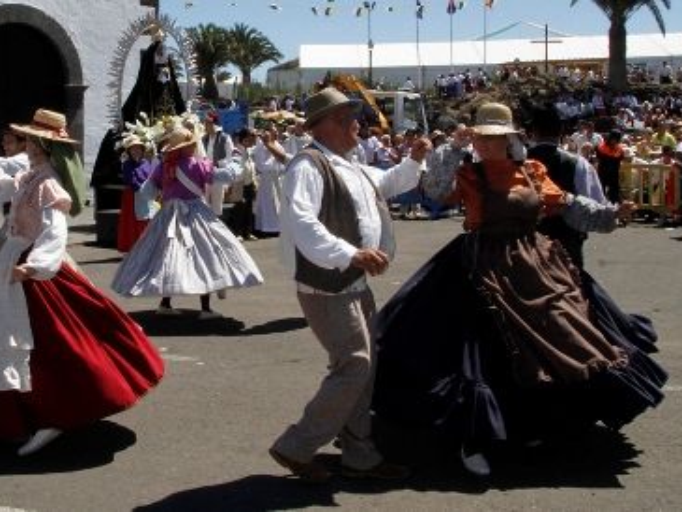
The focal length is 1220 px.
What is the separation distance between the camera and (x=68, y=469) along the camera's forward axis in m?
6.19

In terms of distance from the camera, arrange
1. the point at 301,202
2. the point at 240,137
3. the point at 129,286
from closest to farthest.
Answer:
1. the point at 301,202
2. the point at 129,286
3. the point at 240,137

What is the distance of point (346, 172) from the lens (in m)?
5.74

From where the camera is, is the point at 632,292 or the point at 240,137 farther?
the point at 240,137

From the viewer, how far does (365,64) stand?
4886cm

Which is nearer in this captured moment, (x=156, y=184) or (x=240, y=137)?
(x=156, y=184)

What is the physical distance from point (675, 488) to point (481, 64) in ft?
138

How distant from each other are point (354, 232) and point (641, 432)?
85.6 inches

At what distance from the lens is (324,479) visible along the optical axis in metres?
5.80

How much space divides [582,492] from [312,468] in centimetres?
125

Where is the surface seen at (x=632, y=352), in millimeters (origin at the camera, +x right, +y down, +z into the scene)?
(1429, 473, 6127)

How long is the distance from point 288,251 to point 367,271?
1.47 ft

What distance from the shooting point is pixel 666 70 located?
45.1 m

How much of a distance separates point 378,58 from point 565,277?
144 ft

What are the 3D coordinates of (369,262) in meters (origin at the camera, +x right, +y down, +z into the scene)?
(0.12, 0.03, 5.28)

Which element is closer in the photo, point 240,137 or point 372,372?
point 372,372

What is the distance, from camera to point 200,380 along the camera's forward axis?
826cm

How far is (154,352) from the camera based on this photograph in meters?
6.77

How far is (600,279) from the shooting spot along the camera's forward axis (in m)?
13.6

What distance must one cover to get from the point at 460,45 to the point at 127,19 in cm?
3011

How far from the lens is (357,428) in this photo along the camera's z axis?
591 centimetres

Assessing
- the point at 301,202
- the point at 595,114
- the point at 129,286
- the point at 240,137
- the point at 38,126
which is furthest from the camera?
the point at 595,114

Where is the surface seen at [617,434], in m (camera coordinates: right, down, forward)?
(1.48, 0.96, 6.70)
